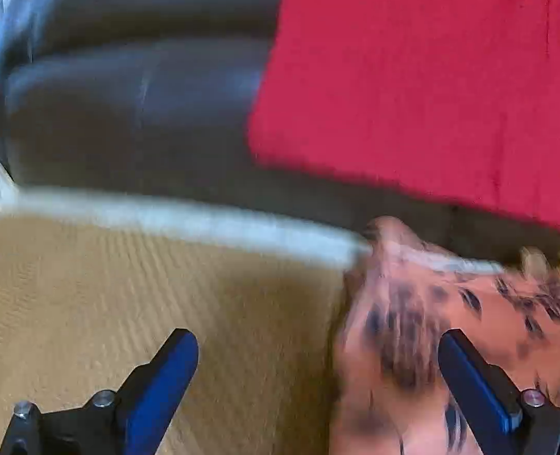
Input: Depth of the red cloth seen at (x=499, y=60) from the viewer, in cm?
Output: From the lens, the red cloth seen at (x=499, y=60) is about 24.9 centimeters away.
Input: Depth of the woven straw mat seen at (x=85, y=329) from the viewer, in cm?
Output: From the lens, the woven straw mat seen at (x=85, y=329) is about 21.9 centimeters away.
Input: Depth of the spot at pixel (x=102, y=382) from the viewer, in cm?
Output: From the lens, the spot at pixel (x=102, y=382) is about 18.7 centimeters away.
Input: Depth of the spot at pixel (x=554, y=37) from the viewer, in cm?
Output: From the lens, the spot at pixel (x=554, y=37) is about 22.9 centimeters away.
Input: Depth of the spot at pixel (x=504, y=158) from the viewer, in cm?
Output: From the lens, the spot at pixel (x=504, y=158) is about 26.4 centimeters away.
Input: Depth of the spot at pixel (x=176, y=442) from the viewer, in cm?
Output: From the lens, the spot at pixel (x=176, y=442) is about 15.6 centimeters away.
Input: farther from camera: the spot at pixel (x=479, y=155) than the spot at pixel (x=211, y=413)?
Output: Yes.
